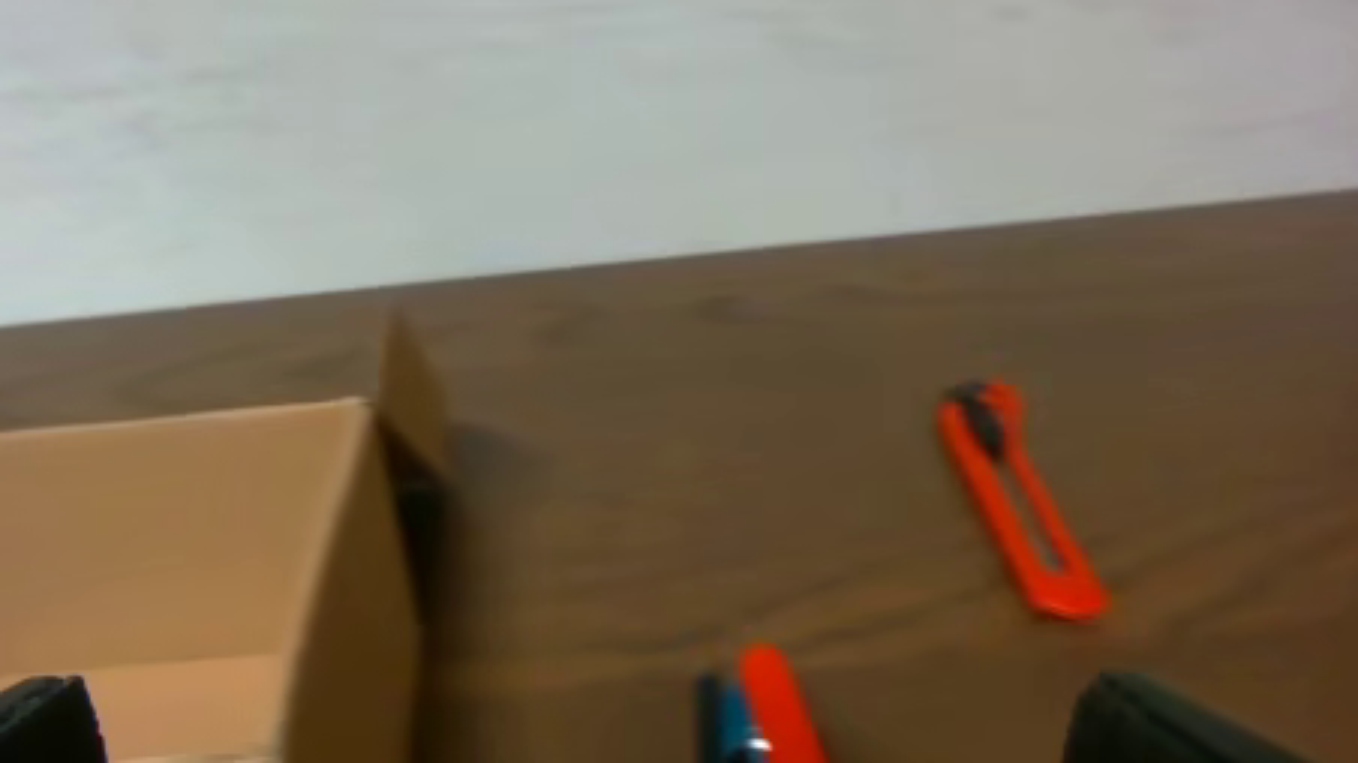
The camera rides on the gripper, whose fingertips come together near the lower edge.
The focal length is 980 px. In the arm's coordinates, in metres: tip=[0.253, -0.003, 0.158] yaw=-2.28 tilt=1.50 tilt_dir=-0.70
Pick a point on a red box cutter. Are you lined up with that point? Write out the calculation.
Red box cutter: at (1023, 494)
Where the gripper would land if lowered straight down: below the picture
Error right in the picture ~ 0.157 m
Error up in the picture ~ 0.245 m
Picture right, in the arm's axes = (cos(yaw), sin(yaw)) = (cos(-2.28), sin(-2.28)) = (-0.651, -0.759)
Picture up, in the arm's axes = (-sin(yaw), cos(yaw)) = (0.759, -0.651)
Move = error right * picture right + error up * picture up = 0.157 * (-0.651, -0.759) + 0.245 * (0.759, -0.651) = (0.084, -0.279) m
Goal = tip + move = (0.253, -0.003) + (0.084, -0.279) = (0.337, -0.282) m
Distance to move = sqrt(0.084**2 + (-0.279)**2) = 0.291 m
Lined up (within 0.02 m)? 0.291 >= 0.02, so no
